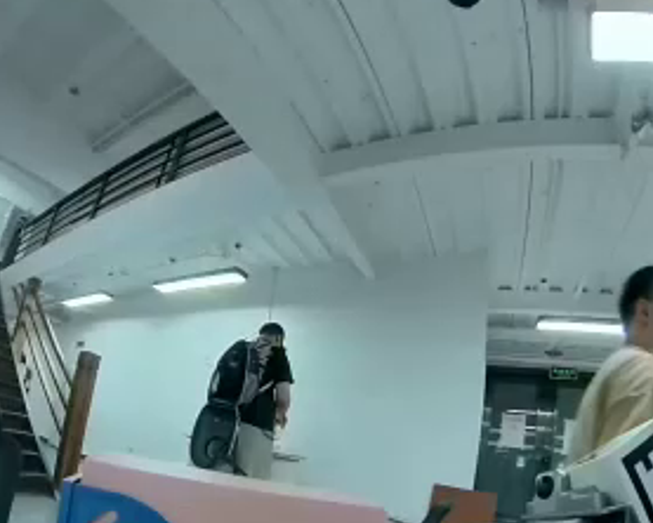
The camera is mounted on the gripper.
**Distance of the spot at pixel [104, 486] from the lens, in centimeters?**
17.0 cm

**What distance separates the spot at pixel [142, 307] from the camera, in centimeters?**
424.5 cm

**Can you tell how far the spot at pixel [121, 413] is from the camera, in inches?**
137.5 in

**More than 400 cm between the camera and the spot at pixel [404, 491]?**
no

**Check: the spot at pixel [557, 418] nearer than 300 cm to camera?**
no

